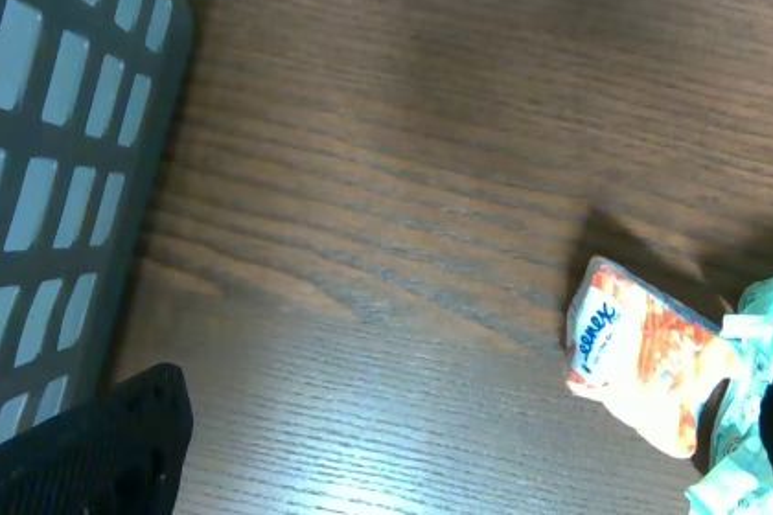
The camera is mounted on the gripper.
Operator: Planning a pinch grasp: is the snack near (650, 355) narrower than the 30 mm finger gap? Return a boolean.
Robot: False
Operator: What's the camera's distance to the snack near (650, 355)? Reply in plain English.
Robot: Estimated at 216 mm.
